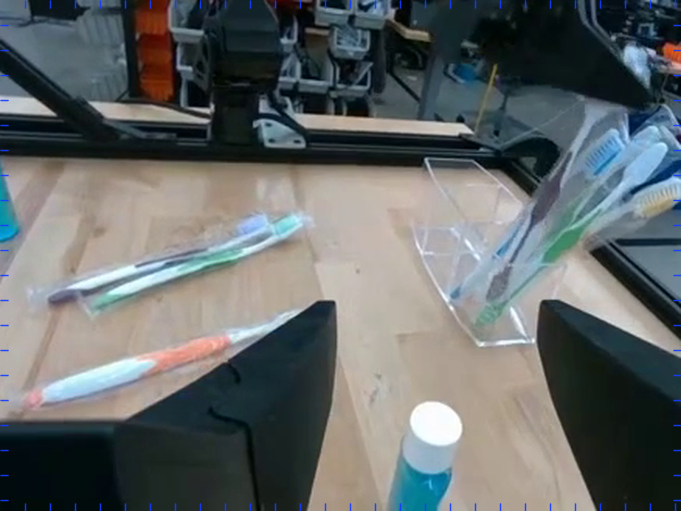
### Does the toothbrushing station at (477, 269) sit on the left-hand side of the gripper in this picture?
Nope

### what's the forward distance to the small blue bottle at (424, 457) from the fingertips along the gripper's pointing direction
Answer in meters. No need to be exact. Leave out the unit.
0.07

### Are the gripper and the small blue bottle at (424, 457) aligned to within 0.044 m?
Nope

